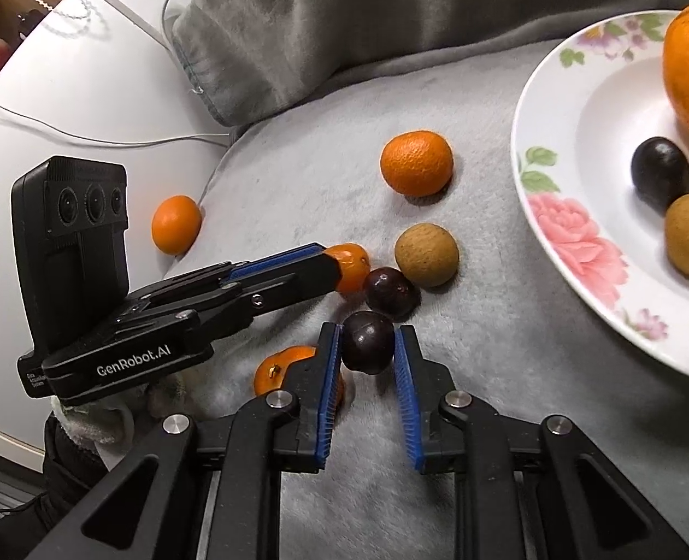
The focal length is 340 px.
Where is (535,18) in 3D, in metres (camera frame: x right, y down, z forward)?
(0.133, -0.180, 0.152)

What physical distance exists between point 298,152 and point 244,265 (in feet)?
0.530

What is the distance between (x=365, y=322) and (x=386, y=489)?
7.0 centimetres

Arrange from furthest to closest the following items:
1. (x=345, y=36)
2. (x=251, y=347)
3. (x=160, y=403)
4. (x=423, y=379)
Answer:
(x=345, y=36)
(x=251, y=347)
(x=160, y=403)
(x=423, y=379)

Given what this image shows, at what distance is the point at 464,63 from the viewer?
0.650 feet

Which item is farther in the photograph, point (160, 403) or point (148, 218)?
point (148, 218)

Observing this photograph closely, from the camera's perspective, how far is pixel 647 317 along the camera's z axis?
6.2cm

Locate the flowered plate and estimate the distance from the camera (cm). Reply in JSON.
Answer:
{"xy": [569, 233], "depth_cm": 8.8}

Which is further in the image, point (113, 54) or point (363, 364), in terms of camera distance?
point (113, 54)

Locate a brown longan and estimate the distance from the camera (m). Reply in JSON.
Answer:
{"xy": [427, 254], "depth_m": 0.131}

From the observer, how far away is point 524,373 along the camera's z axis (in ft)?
0.340

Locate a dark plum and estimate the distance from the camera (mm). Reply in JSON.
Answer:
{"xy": [368, 350], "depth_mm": 123}

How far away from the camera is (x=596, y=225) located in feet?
0.289

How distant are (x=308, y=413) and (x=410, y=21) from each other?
0.928ft

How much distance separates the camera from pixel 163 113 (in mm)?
382

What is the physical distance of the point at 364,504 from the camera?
0.383ft

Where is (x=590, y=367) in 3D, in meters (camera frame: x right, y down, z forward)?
(0.081, 0.031, 0.087)

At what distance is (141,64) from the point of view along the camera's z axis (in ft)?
1.098

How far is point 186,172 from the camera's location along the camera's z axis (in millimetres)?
427

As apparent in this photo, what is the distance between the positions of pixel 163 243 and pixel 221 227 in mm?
102
